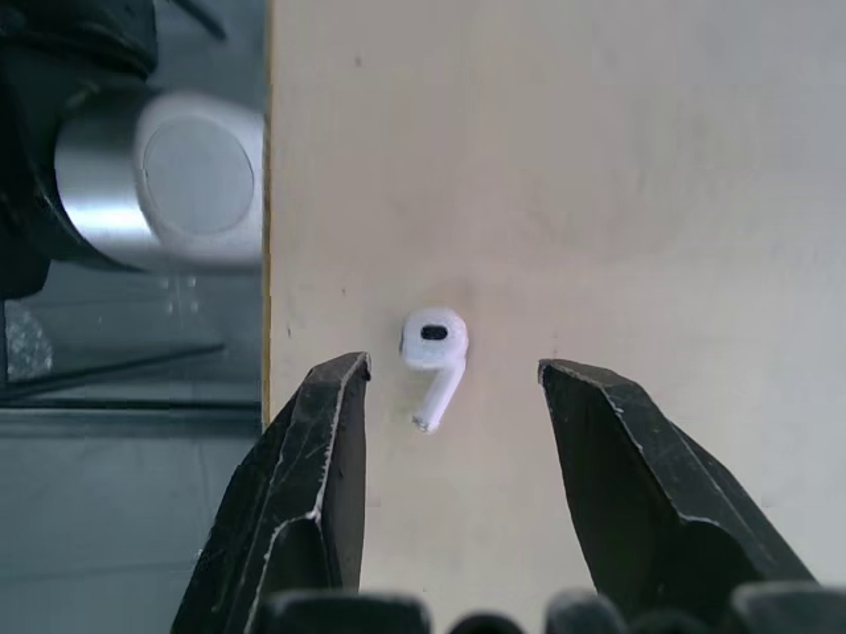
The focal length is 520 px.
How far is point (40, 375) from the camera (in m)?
0.804
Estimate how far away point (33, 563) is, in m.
0.832
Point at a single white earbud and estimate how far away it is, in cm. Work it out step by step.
Pixel: (432, 350)
Edges: (434, 307), (434, 429)
Apparent span = 429 − 307 = 122 px
Physical span ≈ 3.2 cm
Distance = focal length × physical span ÷ apparent span = 520 × 3.2 ÷ 122 = 13.6 cm
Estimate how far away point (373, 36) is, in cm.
12.2
